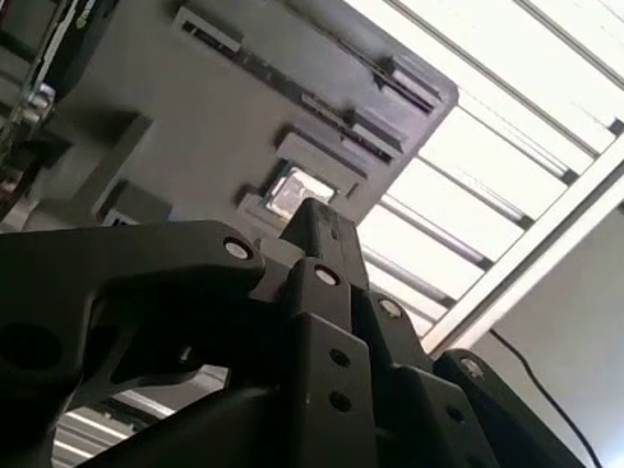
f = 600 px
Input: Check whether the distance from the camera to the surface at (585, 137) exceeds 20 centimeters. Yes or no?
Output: yes
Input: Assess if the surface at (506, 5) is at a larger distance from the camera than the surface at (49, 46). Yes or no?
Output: yes
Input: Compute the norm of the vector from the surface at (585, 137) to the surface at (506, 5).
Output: 9.8 centimeters
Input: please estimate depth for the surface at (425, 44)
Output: 34.2 centimeters
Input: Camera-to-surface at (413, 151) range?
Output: 36.5 centimeters
